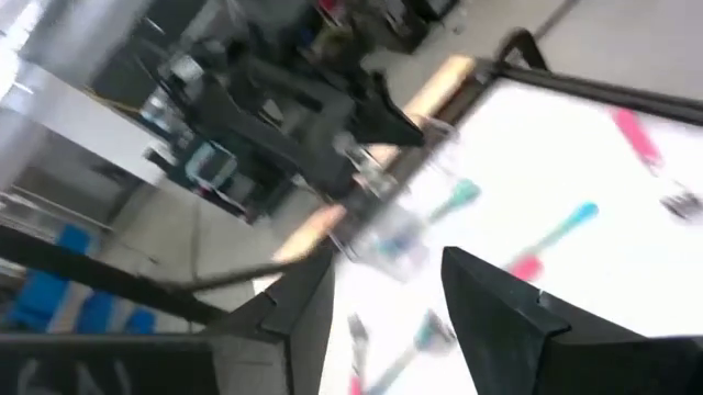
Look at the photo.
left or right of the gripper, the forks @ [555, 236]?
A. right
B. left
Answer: A
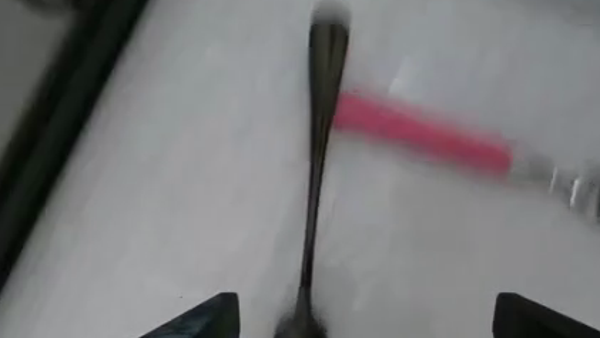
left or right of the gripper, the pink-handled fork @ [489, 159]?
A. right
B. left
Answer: A
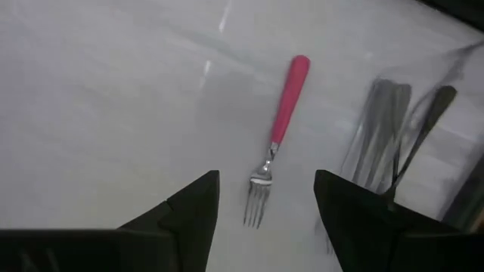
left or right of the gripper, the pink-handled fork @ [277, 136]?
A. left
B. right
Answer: B
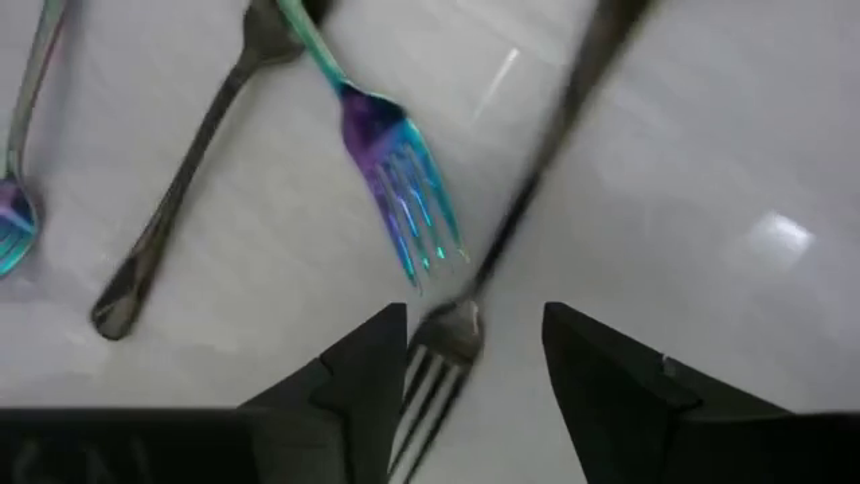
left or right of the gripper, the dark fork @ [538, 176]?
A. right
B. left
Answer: A
